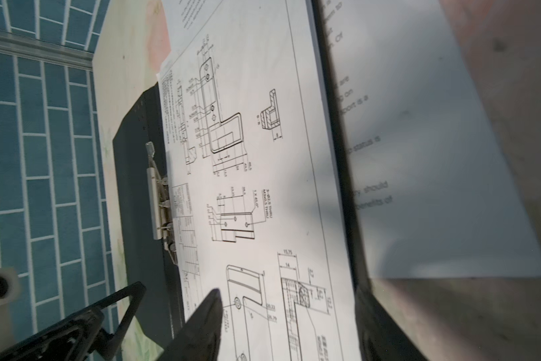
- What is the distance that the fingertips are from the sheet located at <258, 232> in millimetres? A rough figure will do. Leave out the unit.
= 64
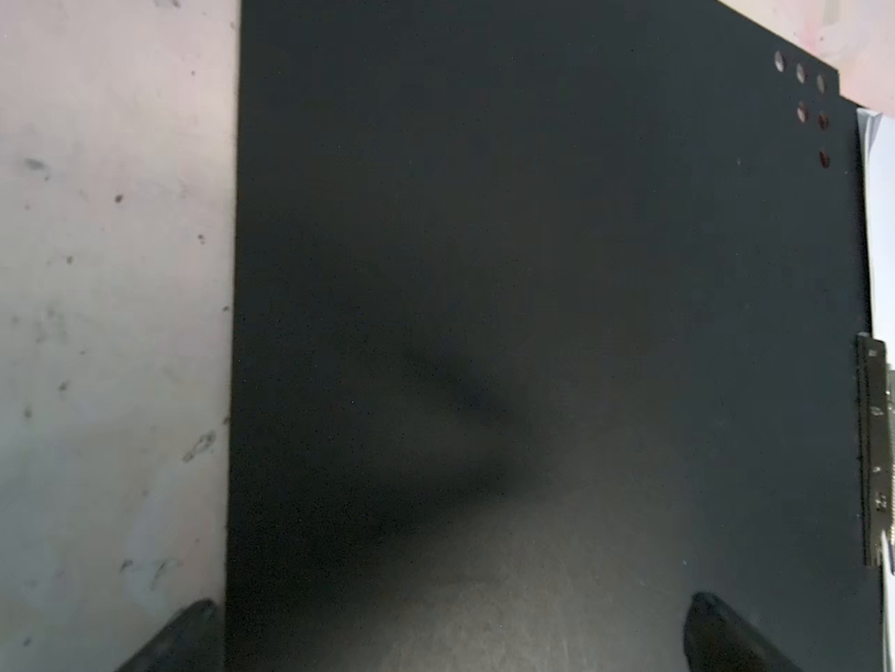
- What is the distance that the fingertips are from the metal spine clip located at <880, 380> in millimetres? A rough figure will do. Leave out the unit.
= 241
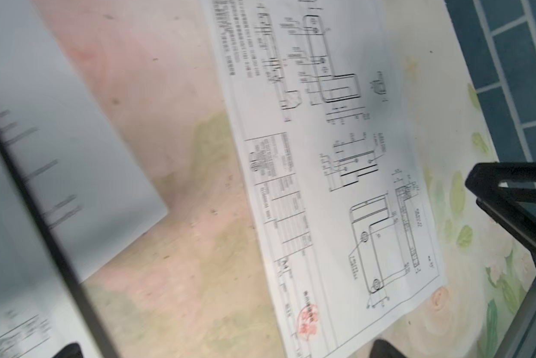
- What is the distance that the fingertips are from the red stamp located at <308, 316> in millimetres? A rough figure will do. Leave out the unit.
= 142
